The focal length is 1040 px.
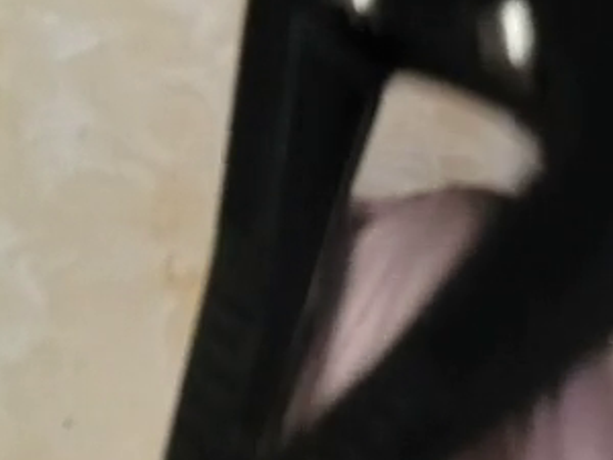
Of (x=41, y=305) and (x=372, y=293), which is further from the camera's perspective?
(x=41, y=305)

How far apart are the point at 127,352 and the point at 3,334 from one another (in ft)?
0.07

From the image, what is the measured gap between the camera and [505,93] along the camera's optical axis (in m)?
0.10

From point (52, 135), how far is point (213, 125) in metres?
0.03

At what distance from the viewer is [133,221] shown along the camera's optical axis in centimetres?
18.8

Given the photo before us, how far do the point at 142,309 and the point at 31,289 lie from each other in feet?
0.06

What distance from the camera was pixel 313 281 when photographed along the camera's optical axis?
0.11 meters

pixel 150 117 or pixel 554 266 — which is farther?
pixel 150 117

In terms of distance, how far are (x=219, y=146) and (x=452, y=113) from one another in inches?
2.39

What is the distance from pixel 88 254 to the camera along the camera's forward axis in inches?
7.12

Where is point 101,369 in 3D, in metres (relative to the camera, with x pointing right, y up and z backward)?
(-0.034, -0.023, -0.172)

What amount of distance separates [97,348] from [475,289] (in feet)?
0.32

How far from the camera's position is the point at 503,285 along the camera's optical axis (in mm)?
89

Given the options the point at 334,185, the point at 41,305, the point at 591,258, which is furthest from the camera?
the point at 41,305

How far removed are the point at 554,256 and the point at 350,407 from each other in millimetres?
24

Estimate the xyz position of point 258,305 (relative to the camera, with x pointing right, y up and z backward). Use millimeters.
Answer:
(-5, -8, -108)

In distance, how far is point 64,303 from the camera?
0.573ft

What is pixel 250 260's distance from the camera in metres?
0.11

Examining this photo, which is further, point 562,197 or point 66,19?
point 66,19

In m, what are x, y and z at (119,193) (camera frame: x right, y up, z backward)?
(-0.034, 0.007, -0.189)

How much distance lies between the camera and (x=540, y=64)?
0.09 meters

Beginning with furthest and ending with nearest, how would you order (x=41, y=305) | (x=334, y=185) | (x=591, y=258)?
1. (x=41, y=305)
2. (x=334, y=185)
3. (x=591, y=258)

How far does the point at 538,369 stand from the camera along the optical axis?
0.09 m
